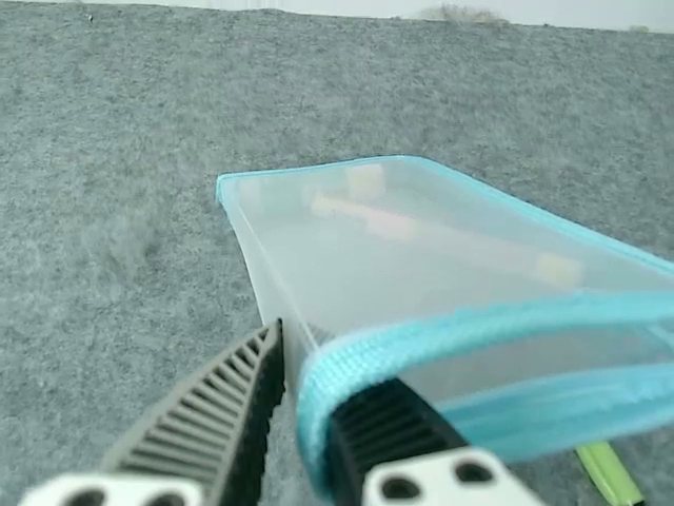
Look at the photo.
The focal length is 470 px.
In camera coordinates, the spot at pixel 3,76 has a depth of 347 millimeters.
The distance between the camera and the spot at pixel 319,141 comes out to 317 millimeters.
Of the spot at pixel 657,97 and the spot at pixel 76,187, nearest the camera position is the spot at pixel 76,187.
